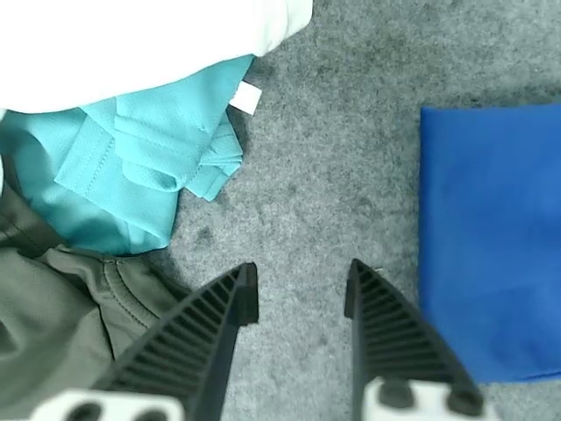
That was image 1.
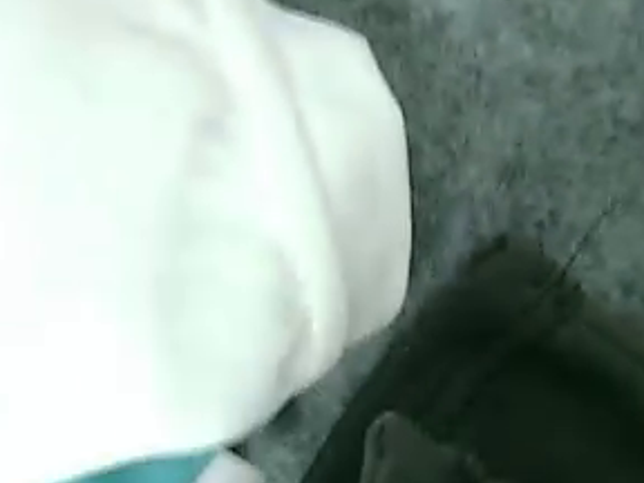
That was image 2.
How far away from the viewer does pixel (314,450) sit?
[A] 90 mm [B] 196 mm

[B]

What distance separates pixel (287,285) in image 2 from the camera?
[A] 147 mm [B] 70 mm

[A]

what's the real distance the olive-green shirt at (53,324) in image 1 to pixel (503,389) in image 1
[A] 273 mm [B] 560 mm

[A]

